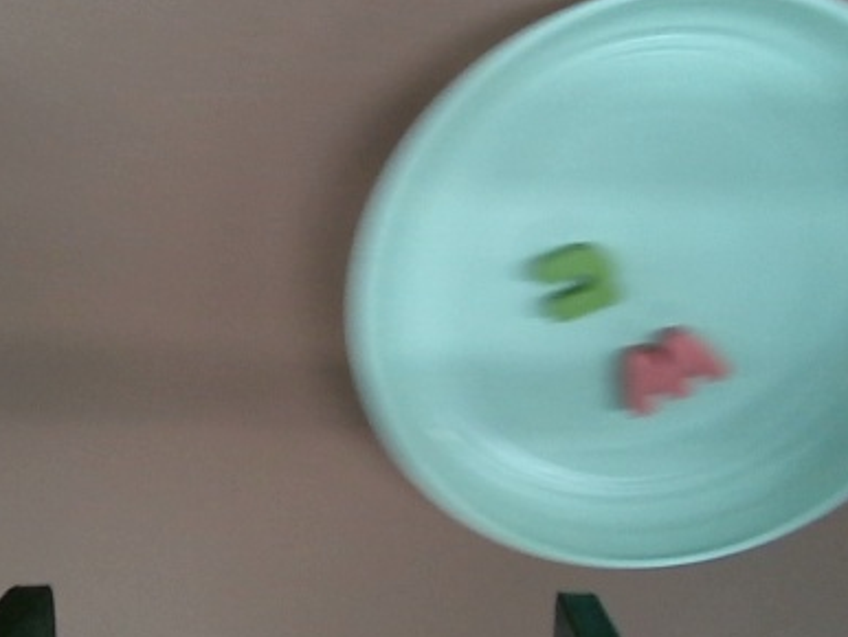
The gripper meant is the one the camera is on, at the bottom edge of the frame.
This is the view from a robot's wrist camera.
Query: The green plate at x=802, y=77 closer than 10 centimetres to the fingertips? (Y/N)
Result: N
